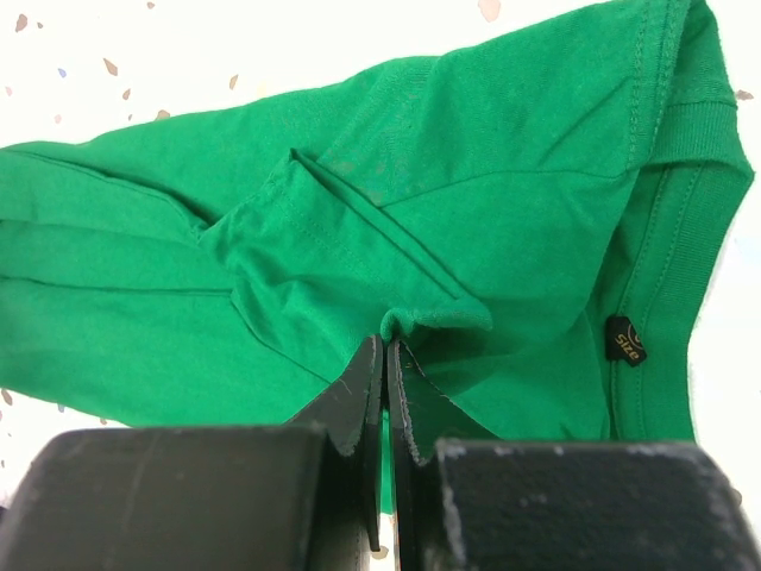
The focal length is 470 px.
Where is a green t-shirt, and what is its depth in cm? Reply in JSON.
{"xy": [477, 202], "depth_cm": 18.8}
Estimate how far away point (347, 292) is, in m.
0.22
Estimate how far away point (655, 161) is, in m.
0.16
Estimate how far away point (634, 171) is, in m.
0.16
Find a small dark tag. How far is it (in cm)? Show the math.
Location: (622, 339)
Endpoints: (626, 317), (626, 361)
Apparent span = 361 − 317 = 44 px
Physical span ≈ 1.7 cm
Depth = focal length × physical span / apparent span = 470 × 1.7 / 44 = 18.2 cm
